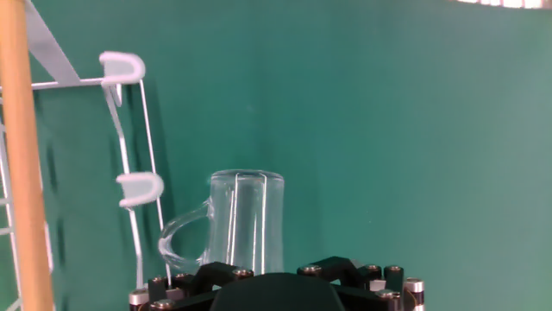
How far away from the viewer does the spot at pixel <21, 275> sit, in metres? 0.201 metres
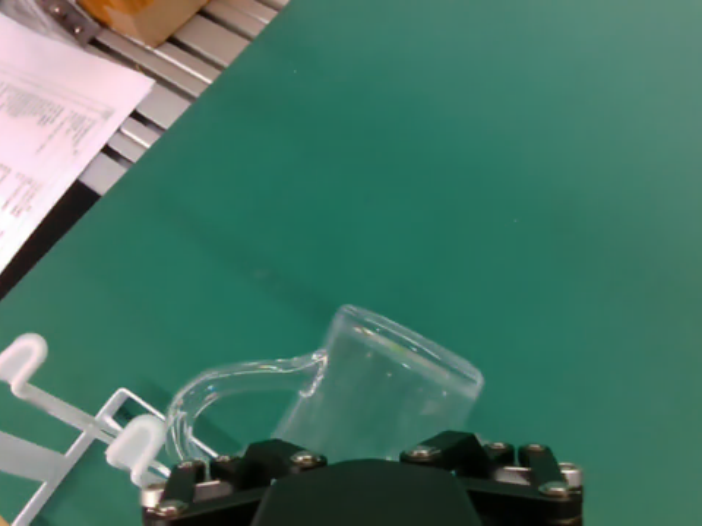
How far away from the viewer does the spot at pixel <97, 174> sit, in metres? 0.557 metres
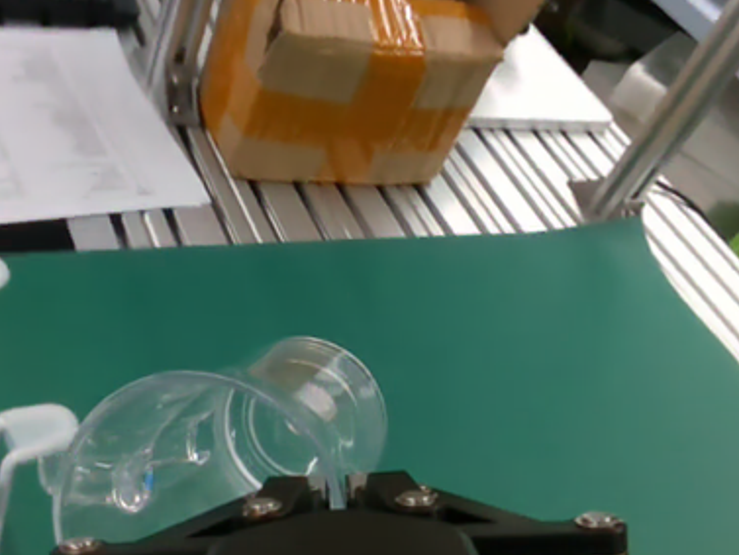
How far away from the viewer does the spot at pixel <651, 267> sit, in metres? 0.828 metres
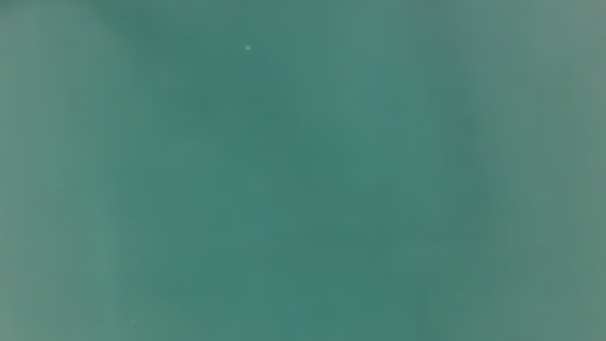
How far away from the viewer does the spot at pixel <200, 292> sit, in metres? 0.348 metres
